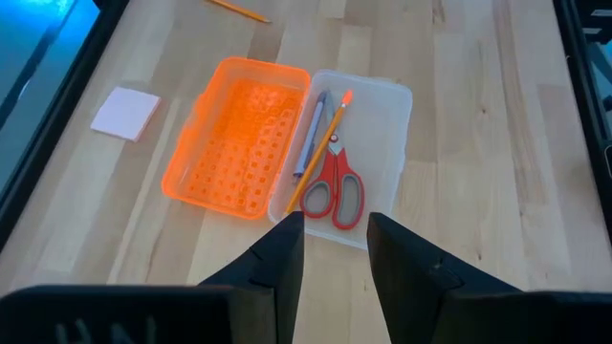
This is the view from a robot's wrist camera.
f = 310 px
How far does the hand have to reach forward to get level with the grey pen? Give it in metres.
approx. 0.295m
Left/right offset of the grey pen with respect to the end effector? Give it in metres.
left: 0.010m
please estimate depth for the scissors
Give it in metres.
approx. 0.382m
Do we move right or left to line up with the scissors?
right
